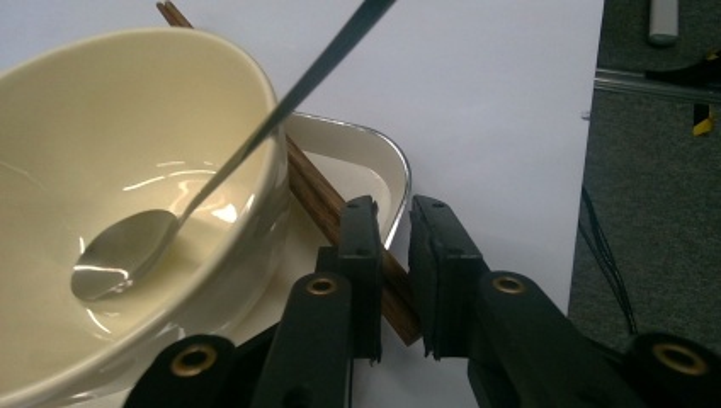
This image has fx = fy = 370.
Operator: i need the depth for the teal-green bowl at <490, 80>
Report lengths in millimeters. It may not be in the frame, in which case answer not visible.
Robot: not visible
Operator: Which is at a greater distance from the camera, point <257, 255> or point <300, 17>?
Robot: point <300, 17>
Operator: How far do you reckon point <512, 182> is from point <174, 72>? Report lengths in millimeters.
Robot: 141
